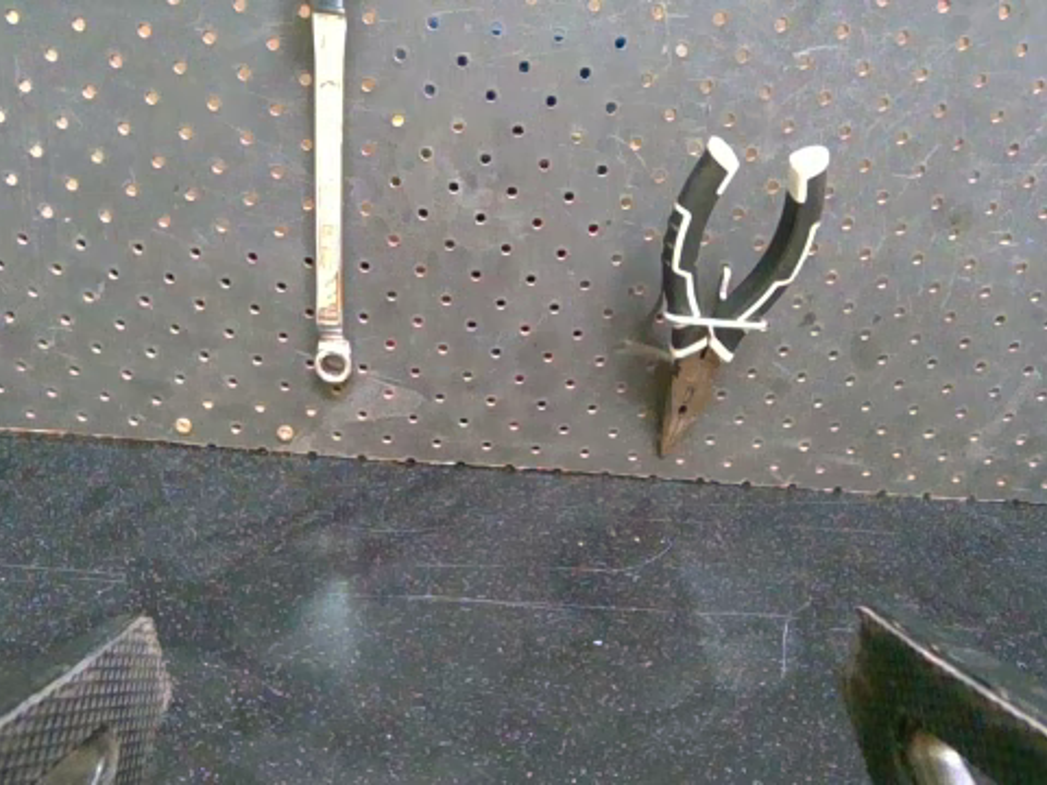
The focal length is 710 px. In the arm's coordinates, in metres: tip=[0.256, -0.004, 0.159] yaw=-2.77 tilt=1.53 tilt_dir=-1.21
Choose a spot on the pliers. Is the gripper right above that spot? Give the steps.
Pliers: pixel (712, 328)
Where the gripper would land: below the image
Offset right in the image ≈ 0.089 m
Offset up in the image ≈ 0.218 m
Image right, in the arm's axes = (cos(yaw), sin(yaw)) = (cos(-2.77), sin(-2.77)) = (-0.932, -0.363)
Image up, in the arm's axes = (-sin(yaw), cos(yaw)) = (0.363, -0.932)
Move = offset right × image right + offset up × image up = 0.089 × (-0.932, -0.363) + 0.218 × (0.363, -0.932) = (-0.004, -0.235) m
New position = tip + move = (0.256, -0.004) + (-0.004, -0.235) = (0.252, -0.239) m
Distance to move = √((-0.004)² + (-0.235)²) = 0.235 m
Lined up (within 0.02 m)? 0.235 ≥ 0.02, so no
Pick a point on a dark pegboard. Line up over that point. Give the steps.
Dark pegboard: pixel (57, 175)
Where the gripper would land: below the image
Offset right in the image ≈ -0.203 m
Offset up in the image ≈ 0.238 m
Image right, in the arm's axes = (cos(yaw), sin(yaw)) = (cos(-2.77), sin(-2.77)) = (-0.932, -0.363)
Image up, in the arm's axes = (-sin(yaw), cos(yaw)) = (0.363, -0.932)
Move = offset right × image right + offset up × image up = -0.203 × (-0.932, -0.363) + 0.238 × (0.363, -0.932) = (0.276, -0.148) m
New position = tip + move = (0.256, -0.004) + (0.276, -0.148) = (0.532, -0.152) m
Distance to move = √(0.276² + (-0.148)²) = 0.313 m
Already lined up (within 0.02 m)? 0.313 ≥ 0.02, so no
